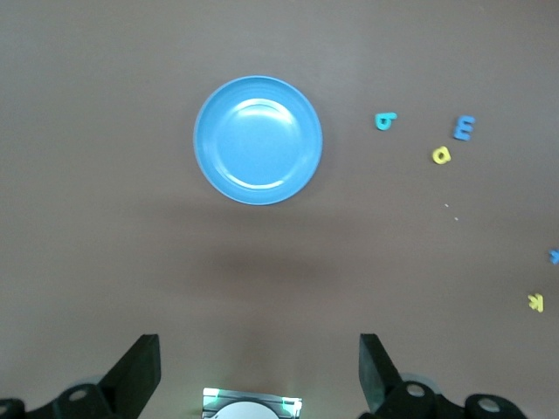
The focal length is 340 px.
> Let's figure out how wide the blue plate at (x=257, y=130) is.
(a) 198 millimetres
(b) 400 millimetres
(a)
